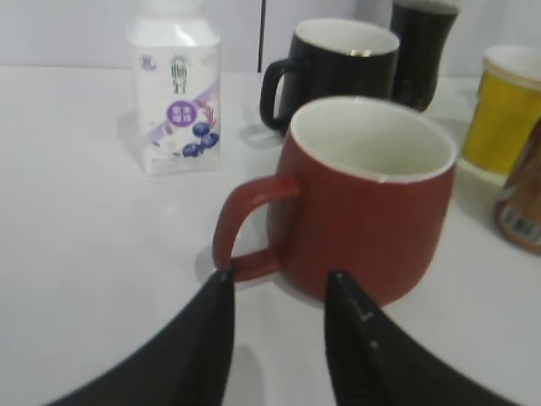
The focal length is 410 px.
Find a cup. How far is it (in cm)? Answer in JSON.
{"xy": [357, 194], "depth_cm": 17.3}
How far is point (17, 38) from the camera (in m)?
0.409
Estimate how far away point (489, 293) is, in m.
0.231
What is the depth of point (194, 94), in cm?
26.4
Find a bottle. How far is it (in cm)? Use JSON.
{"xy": [172, 38], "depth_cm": 24.5}
